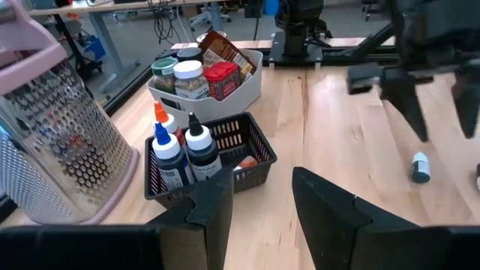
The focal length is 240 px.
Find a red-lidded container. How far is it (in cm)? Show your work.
Location: (222, 73)
Opposite edges: (218, 62), (229, 95)
Size in the image = √((229 - 218)² + (95 - 62)²) = 35 px
Real size ≈ 6.4 cm
Distance = focal length × real size / size in the image = 240 × 6.4 / 35 = 43.9 cm
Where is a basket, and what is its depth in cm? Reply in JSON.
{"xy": [235, 131], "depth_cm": 37.3}
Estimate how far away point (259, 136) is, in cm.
32.4
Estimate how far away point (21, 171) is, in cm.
25.1
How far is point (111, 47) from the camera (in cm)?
258.0
